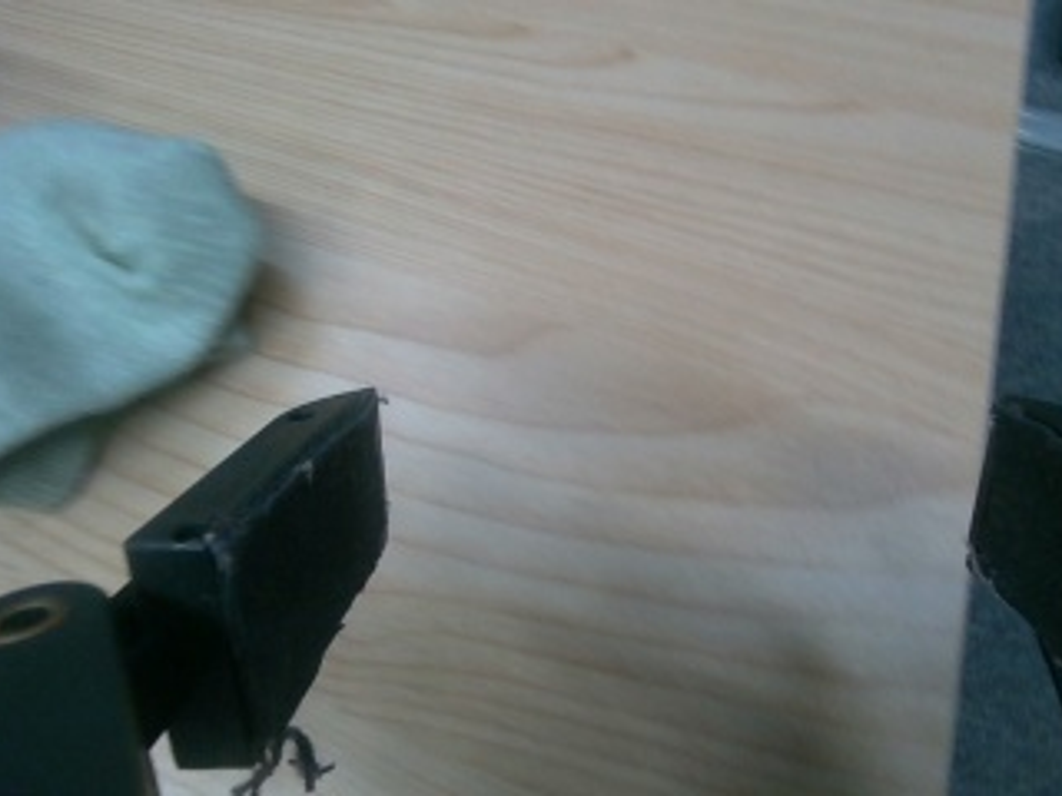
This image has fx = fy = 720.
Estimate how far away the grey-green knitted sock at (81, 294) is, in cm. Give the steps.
Actual span ≈ 7.1 cm
Endpoints: (81, 124), (81, 479)
Apparent span = 479 − 124 = 355 px
Depth = focal length × actual span / apparent span = 720 × 7.1 / 355 = 14.4 cm
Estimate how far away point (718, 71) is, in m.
0.20
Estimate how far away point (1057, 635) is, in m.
0.08
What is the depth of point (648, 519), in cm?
13.8
